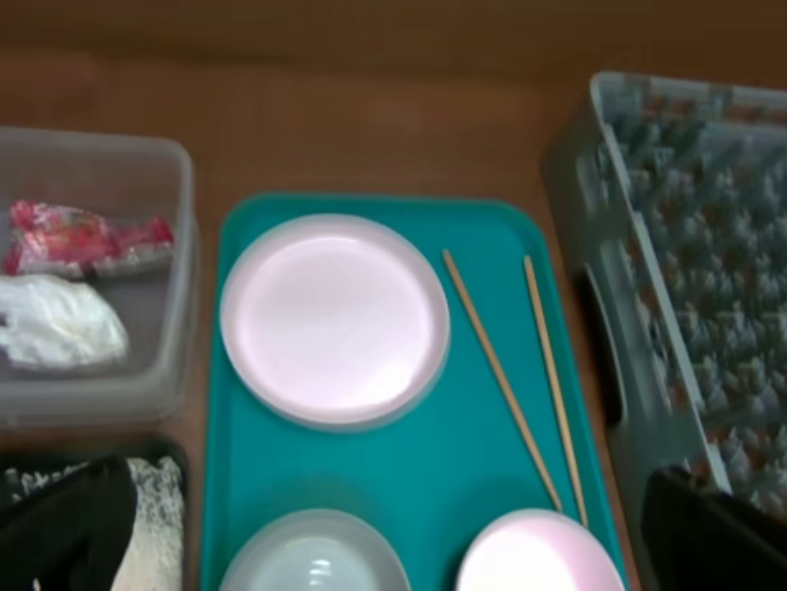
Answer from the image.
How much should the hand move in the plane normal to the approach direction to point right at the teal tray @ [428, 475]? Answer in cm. The in-plane displacement from the gripper axis to the teal tray @ [428, 475] amounts to 3 cm right and 23 cm down.
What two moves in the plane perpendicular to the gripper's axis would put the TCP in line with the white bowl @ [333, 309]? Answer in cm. It's 5 cm left and 14 cm down in the gripper's frame.
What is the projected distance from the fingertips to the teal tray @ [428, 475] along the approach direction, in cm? 24 cm or so.
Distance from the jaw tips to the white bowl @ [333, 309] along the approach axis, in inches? 13 in in the pointing direction.
